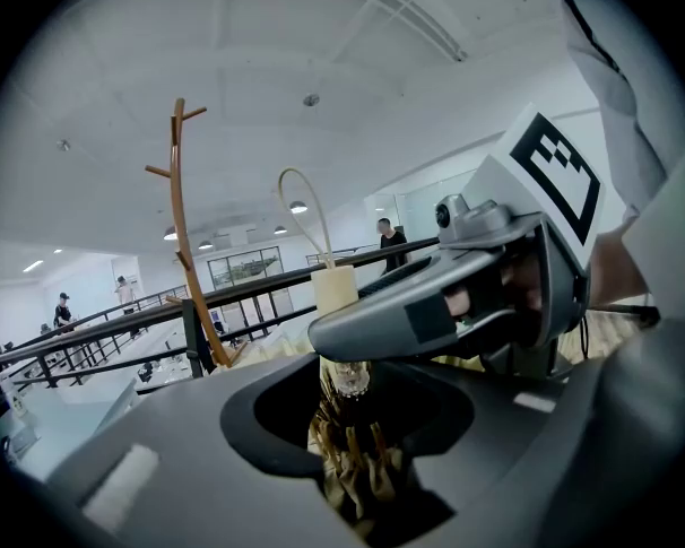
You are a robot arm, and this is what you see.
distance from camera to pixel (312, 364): 3.4 in
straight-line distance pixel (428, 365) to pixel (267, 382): 2.9 in
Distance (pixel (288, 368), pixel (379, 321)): 1.9 in
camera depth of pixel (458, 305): 3.0 in
